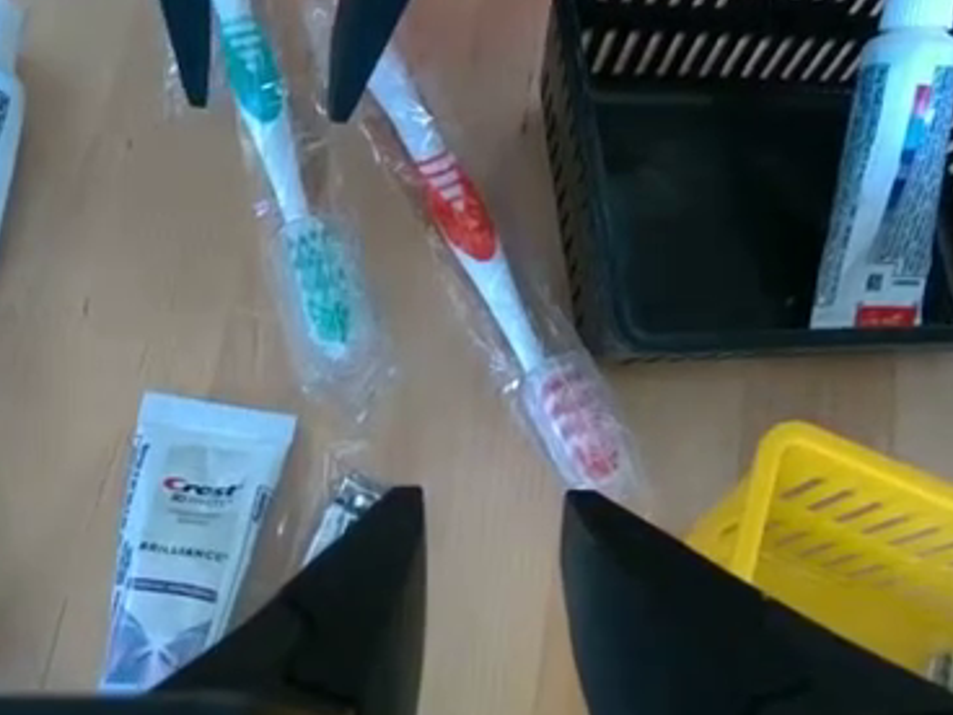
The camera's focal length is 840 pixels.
| fingertip plane to the black basket @ (814, 156) | 17.2 cm |
| fingertip plane to the Crest tube | 7.3 cm |
| fingertip plane to the yellow basket @ (894, 610) | 8.5 cm |
